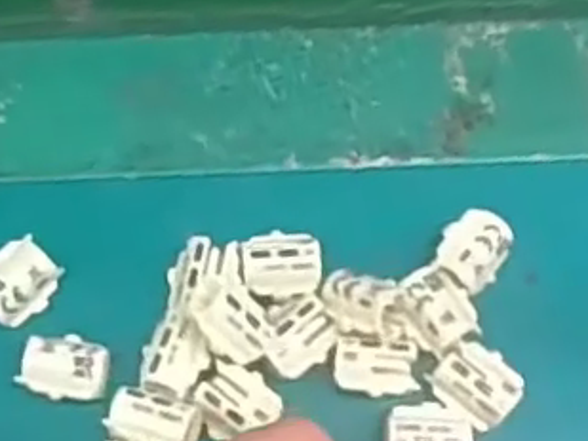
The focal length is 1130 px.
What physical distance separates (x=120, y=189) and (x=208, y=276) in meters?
0.042

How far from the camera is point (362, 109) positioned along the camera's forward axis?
34.2 cm

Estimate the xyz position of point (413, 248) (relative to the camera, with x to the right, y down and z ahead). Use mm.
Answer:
(34, 8, 329)

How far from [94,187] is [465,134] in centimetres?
11.1

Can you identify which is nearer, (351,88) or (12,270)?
(12,270)

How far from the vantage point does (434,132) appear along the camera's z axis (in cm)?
34.0

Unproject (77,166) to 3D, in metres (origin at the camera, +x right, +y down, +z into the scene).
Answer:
(-0.064, -0.016, 0.330)

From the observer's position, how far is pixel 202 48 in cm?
34.7

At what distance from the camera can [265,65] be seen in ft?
1.133

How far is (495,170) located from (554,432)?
0.256ft

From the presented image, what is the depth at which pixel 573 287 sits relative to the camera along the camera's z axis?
0.324 meters

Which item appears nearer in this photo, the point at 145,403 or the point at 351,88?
the point at 145,403

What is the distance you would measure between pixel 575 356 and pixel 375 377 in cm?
5.7

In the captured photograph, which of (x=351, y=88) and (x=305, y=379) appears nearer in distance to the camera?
(x=305, y=379)

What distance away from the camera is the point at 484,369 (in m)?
0.305

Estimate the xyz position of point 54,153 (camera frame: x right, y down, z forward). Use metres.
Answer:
(-0.071, -0.020, 0.332)

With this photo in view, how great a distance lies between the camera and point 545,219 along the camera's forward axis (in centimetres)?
33.2

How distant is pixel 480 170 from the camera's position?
338mm

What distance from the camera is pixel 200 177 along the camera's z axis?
33.0cm

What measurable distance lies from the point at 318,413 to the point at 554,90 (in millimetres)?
125

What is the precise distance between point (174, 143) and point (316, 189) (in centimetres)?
4.4
